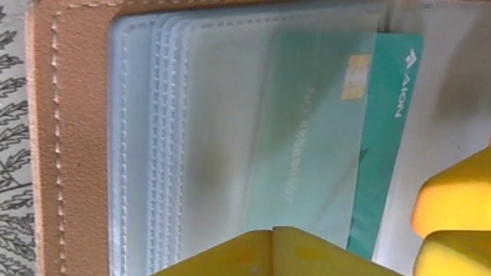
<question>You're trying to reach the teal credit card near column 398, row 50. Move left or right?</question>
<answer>right</answer>
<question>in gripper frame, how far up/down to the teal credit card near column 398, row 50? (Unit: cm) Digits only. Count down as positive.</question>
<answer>-2.3</answer>
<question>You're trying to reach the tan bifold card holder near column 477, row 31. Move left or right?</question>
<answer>right</answer>
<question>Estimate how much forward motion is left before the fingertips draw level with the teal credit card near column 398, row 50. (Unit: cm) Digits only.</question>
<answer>4.7</answer>
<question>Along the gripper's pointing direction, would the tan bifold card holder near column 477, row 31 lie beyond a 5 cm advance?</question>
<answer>Yes.</answer>
